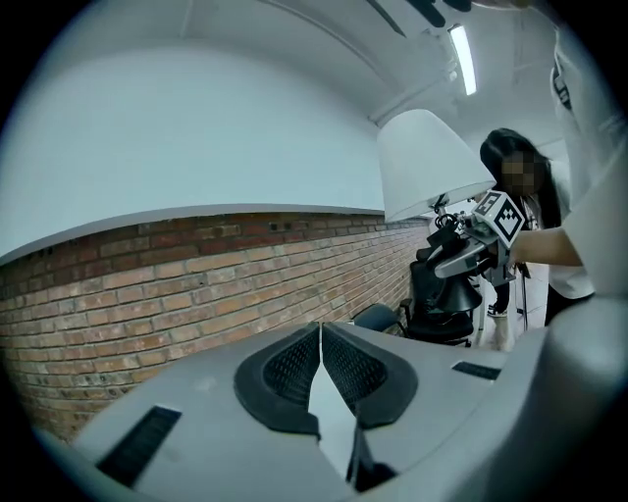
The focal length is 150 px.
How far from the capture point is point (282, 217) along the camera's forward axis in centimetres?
71.0

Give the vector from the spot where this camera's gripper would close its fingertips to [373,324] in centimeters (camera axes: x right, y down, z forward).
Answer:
(34.4, 39.9, 71.7)

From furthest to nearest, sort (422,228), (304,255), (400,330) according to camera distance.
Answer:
(422,228)
(400,330)
(304,255)

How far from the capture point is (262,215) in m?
0.65

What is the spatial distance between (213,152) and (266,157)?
211 millimetres

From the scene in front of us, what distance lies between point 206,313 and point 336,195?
797mm

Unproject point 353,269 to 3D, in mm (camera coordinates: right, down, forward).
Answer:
(248, 121, 958)

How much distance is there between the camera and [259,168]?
0.52 metres

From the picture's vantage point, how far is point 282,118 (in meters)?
0.62

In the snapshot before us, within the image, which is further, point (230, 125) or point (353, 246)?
point (353, 246)

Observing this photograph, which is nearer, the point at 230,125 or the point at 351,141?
the point at 230,125

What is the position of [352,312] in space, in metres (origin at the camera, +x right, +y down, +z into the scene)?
(0.232, 0.390, 0.885)

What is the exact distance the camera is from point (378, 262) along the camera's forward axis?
1.16 metres

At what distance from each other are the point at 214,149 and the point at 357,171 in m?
0.88

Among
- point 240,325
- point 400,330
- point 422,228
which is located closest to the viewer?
point 240,325

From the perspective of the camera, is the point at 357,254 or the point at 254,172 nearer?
the point at 254,172

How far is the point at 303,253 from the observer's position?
75.0 centimetres

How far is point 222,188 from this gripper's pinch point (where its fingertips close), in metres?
0.52

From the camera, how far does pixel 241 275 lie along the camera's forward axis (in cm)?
55.4

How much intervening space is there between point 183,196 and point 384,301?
4.485ft

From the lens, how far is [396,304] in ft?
4.11

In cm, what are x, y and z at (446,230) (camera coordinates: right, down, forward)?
(23.3, -3.6, 21.3)

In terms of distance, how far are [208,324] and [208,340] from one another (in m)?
0.07

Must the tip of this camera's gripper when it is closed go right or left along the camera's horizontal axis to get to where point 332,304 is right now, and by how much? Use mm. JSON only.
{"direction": "right", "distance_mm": 82}

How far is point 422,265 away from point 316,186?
144.4 cm

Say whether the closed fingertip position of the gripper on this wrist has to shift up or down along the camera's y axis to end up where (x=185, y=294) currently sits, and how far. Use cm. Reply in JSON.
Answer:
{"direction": "down", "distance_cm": 10.3}

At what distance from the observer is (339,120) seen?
969mm
